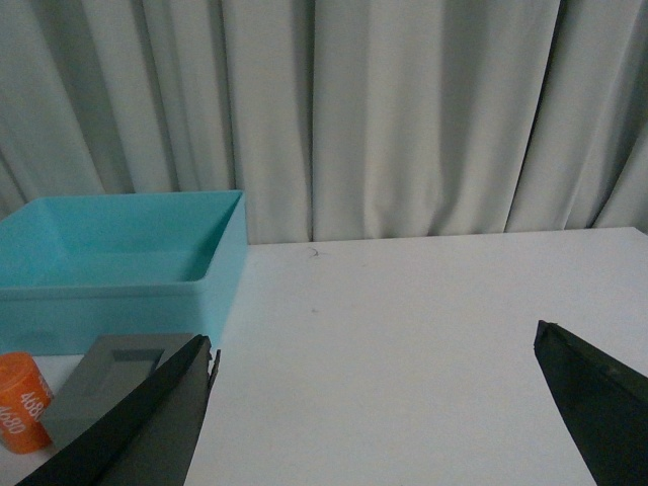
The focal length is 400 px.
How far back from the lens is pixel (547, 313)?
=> Roughly 19.9 inches from the viewpoint.
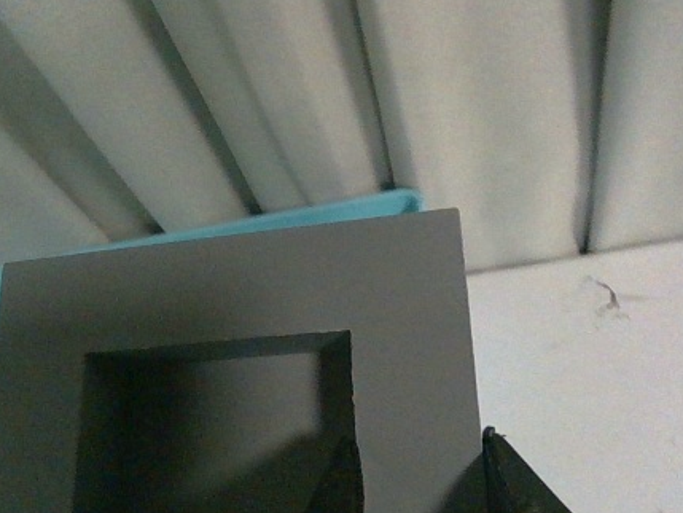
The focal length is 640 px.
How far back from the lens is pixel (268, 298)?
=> Roughly 4.2 inches from the viewpoint.
